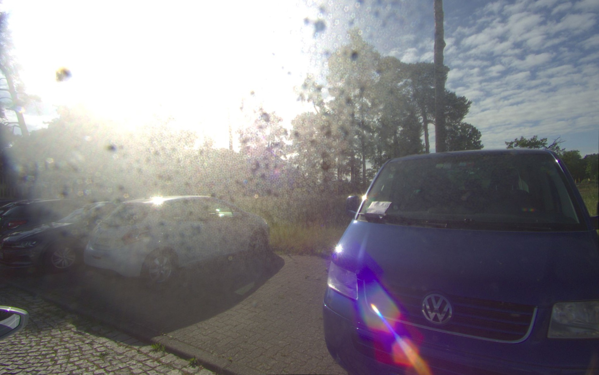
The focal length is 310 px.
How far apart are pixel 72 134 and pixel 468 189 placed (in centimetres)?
2354

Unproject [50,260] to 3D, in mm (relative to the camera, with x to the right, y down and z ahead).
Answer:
(-5097, 1313, 6260)

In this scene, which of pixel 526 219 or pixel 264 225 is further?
pixel 264 225

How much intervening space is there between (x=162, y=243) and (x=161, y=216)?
481mm

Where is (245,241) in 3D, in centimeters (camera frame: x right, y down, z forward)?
(-122, 105, 691)

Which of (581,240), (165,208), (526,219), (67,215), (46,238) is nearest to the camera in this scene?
(581,240)

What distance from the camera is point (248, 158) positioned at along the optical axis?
211 ft

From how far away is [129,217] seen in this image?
5440 millimetres

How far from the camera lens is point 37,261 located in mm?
6115

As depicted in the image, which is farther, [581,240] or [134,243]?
[134,243]

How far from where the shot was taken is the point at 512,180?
3287 millimetres

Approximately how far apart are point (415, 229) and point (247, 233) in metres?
5.11

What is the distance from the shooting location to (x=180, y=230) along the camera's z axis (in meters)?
5.52

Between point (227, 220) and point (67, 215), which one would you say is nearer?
point (227, 220)

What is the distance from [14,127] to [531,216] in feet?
145

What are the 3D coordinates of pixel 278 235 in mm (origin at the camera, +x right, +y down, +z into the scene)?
(-582, 1113, 8394)

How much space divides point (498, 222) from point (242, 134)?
208 ft

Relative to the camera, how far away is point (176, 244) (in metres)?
5.40

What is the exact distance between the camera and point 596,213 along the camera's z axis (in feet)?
7.09

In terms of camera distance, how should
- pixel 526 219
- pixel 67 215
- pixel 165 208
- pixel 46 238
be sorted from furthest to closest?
pixel 67 215
pixel 46 238
pixel 165 208
pixel 526 219

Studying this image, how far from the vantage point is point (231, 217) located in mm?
6667

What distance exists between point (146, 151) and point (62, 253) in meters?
29.6

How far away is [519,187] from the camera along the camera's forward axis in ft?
11.3
